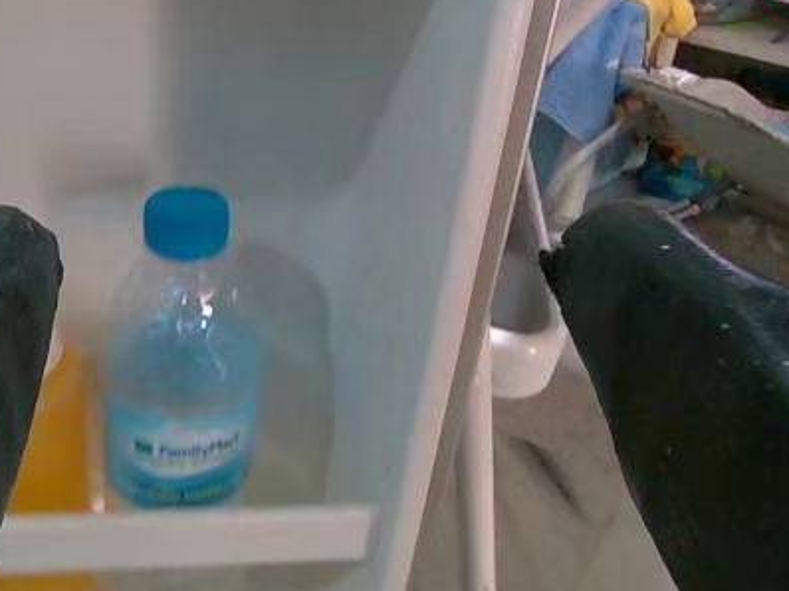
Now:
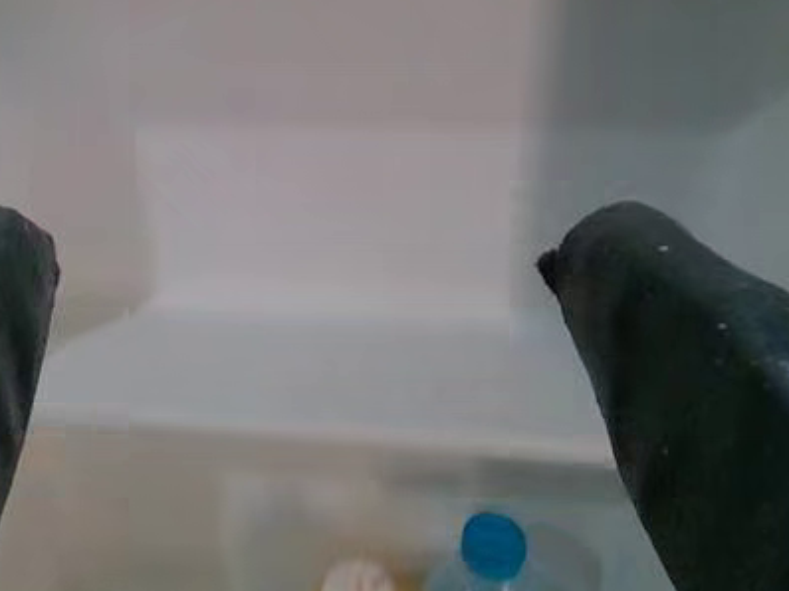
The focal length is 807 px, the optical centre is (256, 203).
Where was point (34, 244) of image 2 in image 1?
on the gripper
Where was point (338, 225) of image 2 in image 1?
out of view
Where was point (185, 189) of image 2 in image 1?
out of view
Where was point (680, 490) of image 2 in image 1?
on the gripper
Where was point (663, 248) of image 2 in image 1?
on the gripper
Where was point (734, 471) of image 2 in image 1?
on the gripper
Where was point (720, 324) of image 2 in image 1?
on the gripper
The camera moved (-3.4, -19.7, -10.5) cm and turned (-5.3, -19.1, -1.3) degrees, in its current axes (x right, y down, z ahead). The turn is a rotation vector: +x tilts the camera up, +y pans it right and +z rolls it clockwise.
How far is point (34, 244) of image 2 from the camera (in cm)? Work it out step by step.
Same point in image 1: it moves with the camera, so can't triangulate
Estimated depth ≈ 9.5 cm
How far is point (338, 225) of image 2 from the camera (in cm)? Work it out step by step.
Same point in image 1: out of view, so can't triangulate
Estimated depth ≈ 30.2 cm
